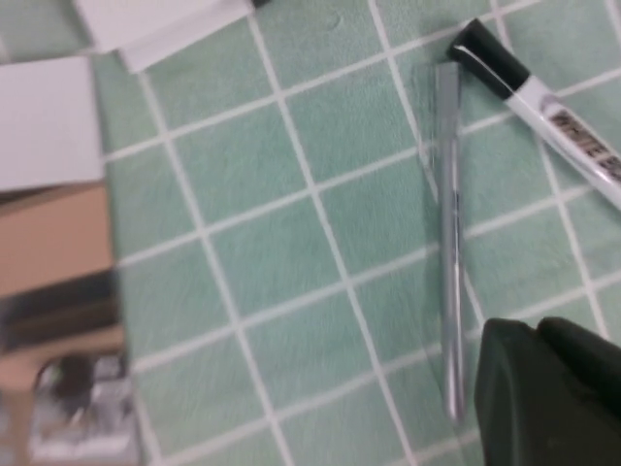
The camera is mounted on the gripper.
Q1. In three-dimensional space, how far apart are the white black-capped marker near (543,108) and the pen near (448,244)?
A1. Roughly 63 mm.

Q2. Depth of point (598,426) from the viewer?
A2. Roughly 73 mm.

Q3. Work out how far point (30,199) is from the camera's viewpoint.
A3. Roughly 223 mm.

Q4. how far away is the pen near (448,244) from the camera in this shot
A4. Roughly 235 mm.

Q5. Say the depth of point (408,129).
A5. Roughly 233 mm.

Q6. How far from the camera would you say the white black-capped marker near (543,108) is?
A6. Roughly 229 mm.

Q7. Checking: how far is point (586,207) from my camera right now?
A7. Roughly 238 mm.

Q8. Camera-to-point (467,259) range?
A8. Roughly 236 mm.

